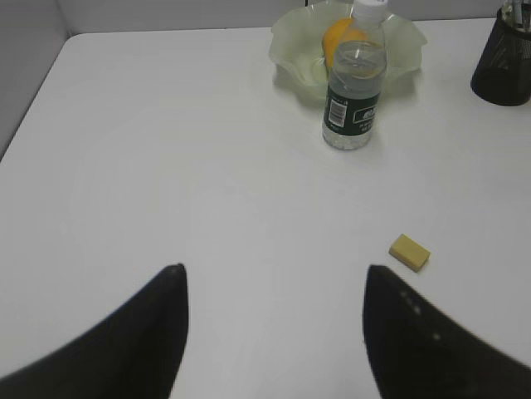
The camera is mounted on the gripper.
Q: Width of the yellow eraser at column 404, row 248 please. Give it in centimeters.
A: 2.2 centimeters
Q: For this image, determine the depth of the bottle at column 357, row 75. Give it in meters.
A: 0.414 meters
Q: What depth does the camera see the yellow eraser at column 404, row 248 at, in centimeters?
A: 38.3 centimeters
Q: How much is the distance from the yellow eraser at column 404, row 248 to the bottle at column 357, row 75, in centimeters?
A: 17.7 centimeters
